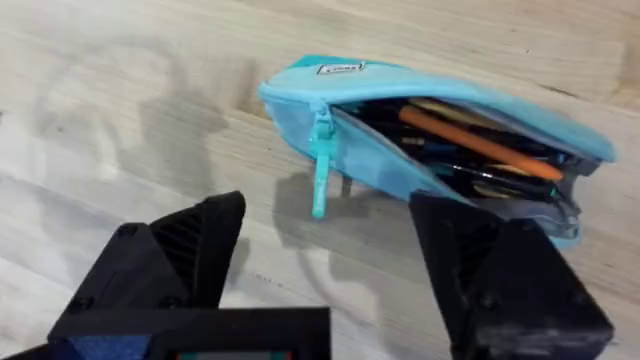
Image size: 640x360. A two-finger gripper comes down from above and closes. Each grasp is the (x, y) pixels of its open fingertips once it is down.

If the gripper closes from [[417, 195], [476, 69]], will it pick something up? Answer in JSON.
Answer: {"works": true}

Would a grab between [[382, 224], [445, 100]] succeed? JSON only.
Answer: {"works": false, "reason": "finger_hits_object"}

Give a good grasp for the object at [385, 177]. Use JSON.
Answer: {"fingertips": [[385, 196], [444, 64]]}

